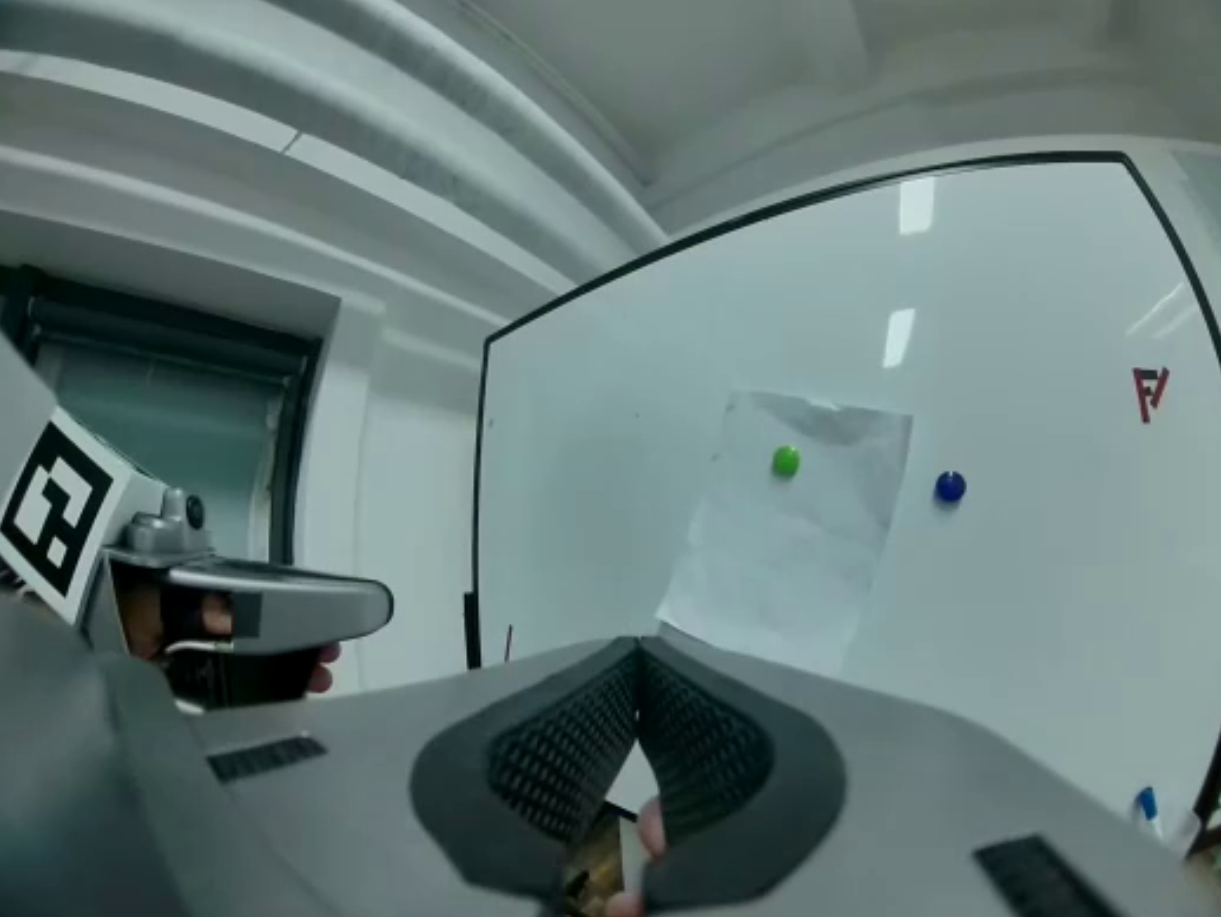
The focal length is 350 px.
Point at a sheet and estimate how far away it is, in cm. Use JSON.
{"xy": [790, 531], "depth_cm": 36.6}
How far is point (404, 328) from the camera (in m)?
0.807
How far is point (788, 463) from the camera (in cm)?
37.5
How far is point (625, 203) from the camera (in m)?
0.750
